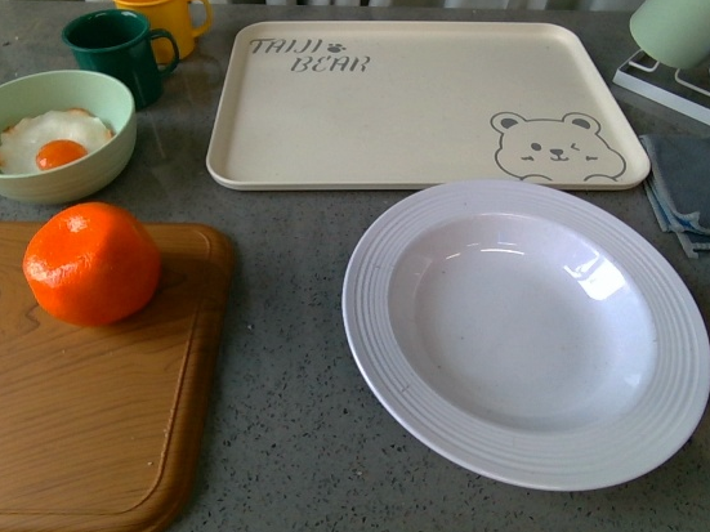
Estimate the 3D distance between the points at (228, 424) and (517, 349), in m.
0.194
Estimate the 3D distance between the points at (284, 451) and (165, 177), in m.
0.277
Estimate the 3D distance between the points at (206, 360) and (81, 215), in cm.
11.6
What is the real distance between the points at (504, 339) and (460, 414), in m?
0.084
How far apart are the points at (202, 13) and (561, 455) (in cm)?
55.2
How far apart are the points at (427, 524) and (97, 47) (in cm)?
46.7
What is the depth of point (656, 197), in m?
0.429
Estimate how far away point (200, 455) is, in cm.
28.8
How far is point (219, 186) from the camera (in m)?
0.428
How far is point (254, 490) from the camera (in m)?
0.279
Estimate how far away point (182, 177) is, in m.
0.440
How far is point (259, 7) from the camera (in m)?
0.631
